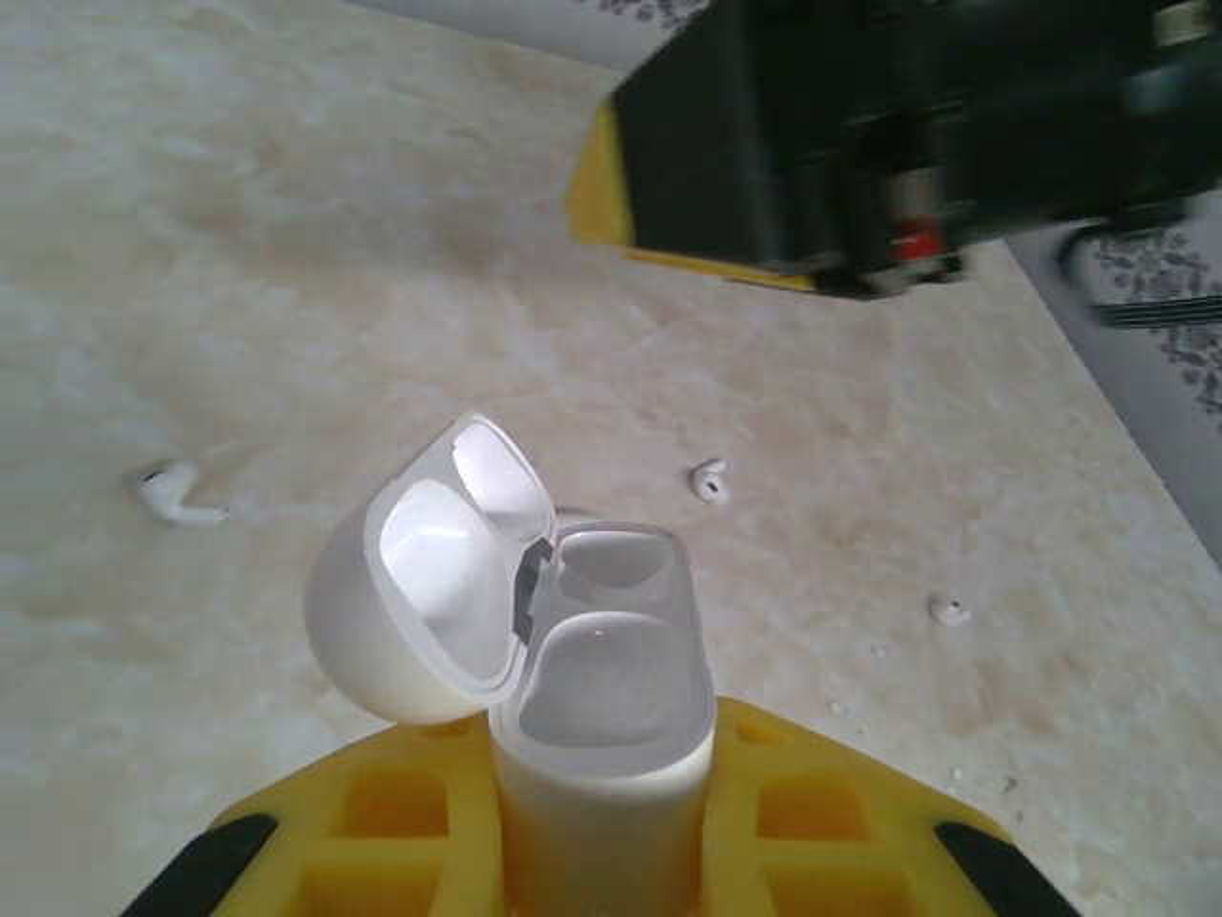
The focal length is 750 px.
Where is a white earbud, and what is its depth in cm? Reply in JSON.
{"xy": [163, 488], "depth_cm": 29.0}
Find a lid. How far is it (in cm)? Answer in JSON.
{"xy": [422, 581], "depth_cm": 7.0}
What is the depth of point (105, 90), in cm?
37.5
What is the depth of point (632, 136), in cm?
17.6
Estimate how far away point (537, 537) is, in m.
0.098
